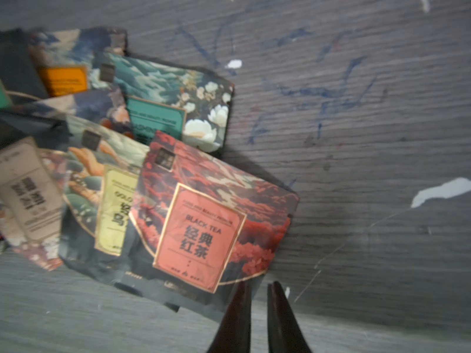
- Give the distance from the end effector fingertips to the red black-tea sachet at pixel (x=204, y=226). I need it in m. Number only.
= 0.041
